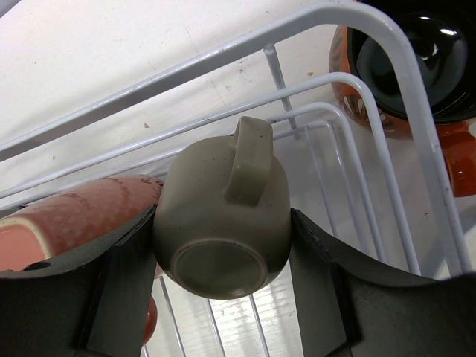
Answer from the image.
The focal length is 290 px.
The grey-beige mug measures 54mm across.
